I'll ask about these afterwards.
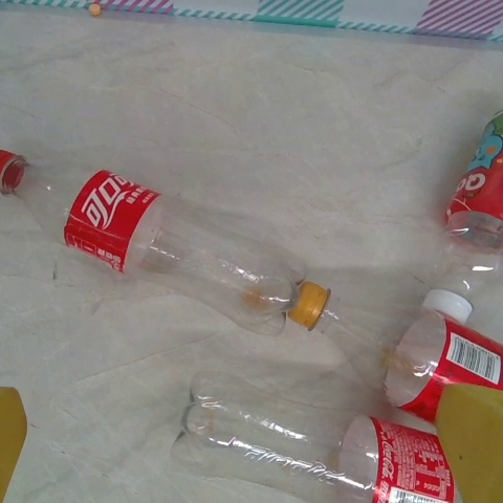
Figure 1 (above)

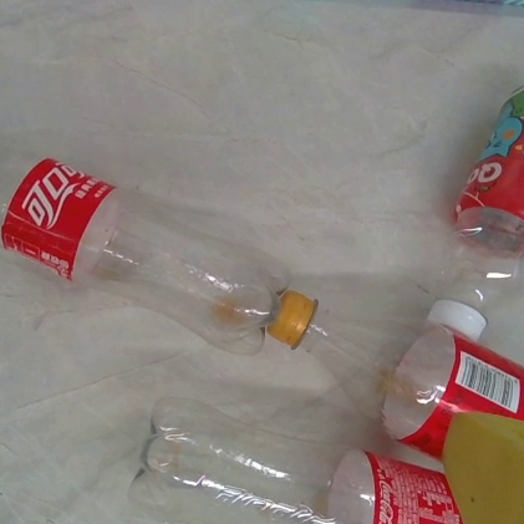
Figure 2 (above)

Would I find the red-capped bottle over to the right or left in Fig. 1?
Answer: left
